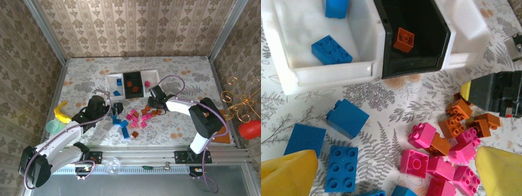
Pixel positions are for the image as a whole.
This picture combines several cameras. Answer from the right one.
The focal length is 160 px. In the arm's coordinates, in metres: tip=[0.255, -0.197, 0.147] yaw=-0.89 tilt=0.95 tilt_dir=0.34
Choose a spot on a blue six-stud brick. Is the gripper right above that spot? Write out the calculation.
Blue six-stud brick: at (341, 168)
Going straight down, the gripper lands at: (355, 163)
Gap right in the image ≈ -0.016 m
Gap up in the image ≈ -0.005 m
Image right, in the arm's axes = (cos(yaw), sin(yaw)) = (cos(-0.89), sin(-0.89)) = (0.629, -0.777)
Image up, in the arm's axes = (-sin(yaw), cos(yaw)) = (0.777, 0.629)
Move = gap right * image right + gap up * image up = -0.016 * (0.629, -0.777) + (-0.005) * (0.777, 0.629) = (-0.014, 0.009) m
Target = tip + move = (0.255, -0.197) + (-0.014, 0.009) = (0.241, -0.188) m
Length of the move = sqrt((-0.014)^2 + 0.009^2) = 0.017 m
Lined up (within 0.02 m)? 0.017 < 0.02, so yes
